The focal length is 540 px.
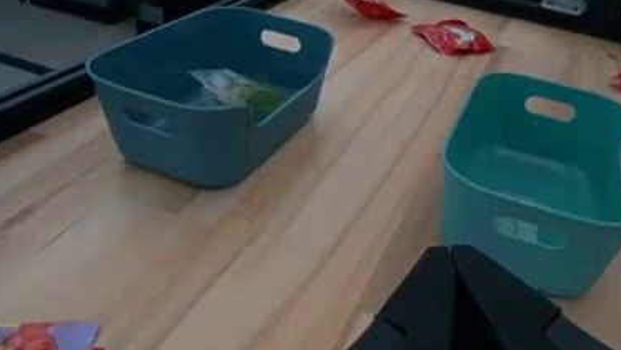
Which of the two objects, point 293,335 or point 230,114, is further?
point 230,114

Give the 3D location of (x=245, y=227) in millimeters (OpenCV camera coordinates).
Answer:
(-34, 29, 307)

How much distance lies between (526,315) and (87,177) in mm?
312

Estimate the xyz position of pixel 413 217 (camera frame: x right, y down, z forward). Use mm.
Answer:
(62, 26, 320)

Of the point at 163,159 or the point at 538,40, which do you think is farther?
the point at 538,40

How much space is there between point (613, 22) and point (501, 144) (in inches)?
14.79

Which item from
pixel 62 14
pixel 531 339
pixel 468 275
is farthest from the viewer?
pixel 62 14

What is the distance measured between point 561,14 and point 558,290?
19.62 inches

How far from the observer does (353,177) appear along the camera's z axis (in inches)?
13.83

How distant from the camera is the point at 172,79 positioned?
1.293 ft

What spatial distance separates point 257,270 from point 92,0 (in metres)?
2.864

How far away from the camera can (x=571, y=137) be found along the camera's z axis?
0.353 meters

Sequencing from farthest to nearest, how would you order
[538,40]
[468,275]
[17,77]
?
1. [17,77]
2. [538,40]
3. [468,275]

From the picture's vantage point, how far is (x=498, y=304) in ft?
0.244

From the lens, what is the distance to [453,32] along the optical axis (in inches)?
21.99

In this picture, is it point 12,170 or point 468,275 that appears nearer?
point 468,275

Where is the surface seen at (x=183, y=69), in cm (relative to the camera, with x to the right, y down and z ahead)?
(-8.8, -7.5, 40.2)

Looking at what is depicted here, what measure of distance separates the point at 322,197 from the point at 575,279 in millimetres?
152

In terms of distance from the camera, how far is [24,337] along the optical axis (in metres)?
0.238

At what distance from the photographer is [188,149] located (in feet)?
1.021

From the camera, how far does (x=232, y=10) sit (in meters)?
0.419

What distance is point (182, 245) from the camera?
29.3 centimetres

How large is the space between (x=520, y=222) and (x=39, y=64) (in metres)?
2.480
